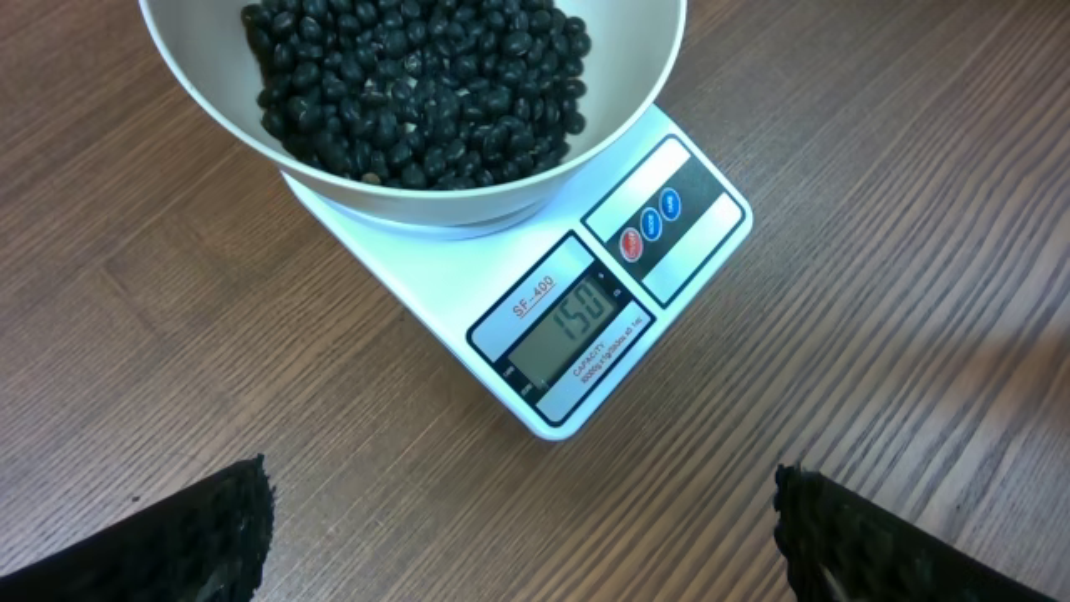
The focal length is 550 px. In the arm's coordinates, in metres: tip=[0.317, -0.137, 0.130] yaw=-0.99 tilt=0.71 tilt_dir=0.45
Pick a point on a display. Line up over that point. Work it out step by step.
Display: at (565, 331)
Spot straight below the gripper: (493, 460)
Offset right in the image ≈ 0.028 m
Offset up in the image ≈ 0.055 m
Image right, in the arm's axes = (cos(yaw), sin(yaw)) = (cos(-0.99), sin(-0.99)) = (0.549, -0.836)
Image up, in the arm's axes = (-sin(yaw), cos(yaw)) = (0.836, 0.549)
Move = offset right · image right + offset up · image up = 0.028 · (0.549, -0.836) + 0.055 · (0.836, 0.549) = (0.061, 0.007) m
Goal = tip + move = (0.317, -0.137) + (0.061, 0.007) = (0.378, -0.130) m
Length of the move = √(0.061² + 0.007²) = 0.061 m
Lined up before the move (within 0.02 m)? 0.061 ≥ 0.02, so no
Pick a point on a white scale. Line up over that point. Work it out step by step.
White scale: at (552, 298)
Spot straight below the gripper: (493, 460)
Offset right in the image ≈ 0.022 m
Offset up in the image ≈ 0.068 m
Image right, in the arm's axes = (cos(yaw), sin(yaw)) = (cos(-0.99), sin(-0.99)) = (0.549, -0.836)
Image up, in the arm's axes = (-sin(yaw), cos(yaw)) = (0.836, 0.549)
Move = offset right · image right + offset up · image up = 0.022 · (0.549, -0.836) + 0.068 · (0.836, 0.549) = (0.069, 0.019) m
Goal = tip + move = (0.317, -0.137) + (0.069, 0.019) = (0.386, -0.118) m
Length of the move = √(0.069² + 0.019²) = 0.072 m
Lined up before the move (within 0.02 m)? 0.072 ≥ 0.02, so no
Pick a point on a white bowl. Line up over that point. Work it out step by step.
White bowl: at (194, 25)
Spot straight below the gripper: (493, 460)
Offset right in the image ≈ -0.103 m
Offset up in the image ≈ 0.133 m
Image right, in the arm's axes = (cos(yaw), sin(yaw)) = (cos(-0.99), sin(-0.99)) = (0.549, -0.836)
Image up, in the arm's axes = (-sin(yaw), cos(yaw)) = (0.836, 0.549)
Move = offset right · image right + offset up · image up = -0.103 · (0.549, -0.836) + 0.133 · (0.836, 0.549) = (0.055, 0.159) m
Goal = tip + move = (0.317, -0.137) + (0.055, 0.159) = (0.372, 0.022) m
Length of the move = √(0.055² + 0.159²) = 0.168 m
Lined up before the move (within 0.02 m)? 0.168 ≥ 0.02, so no
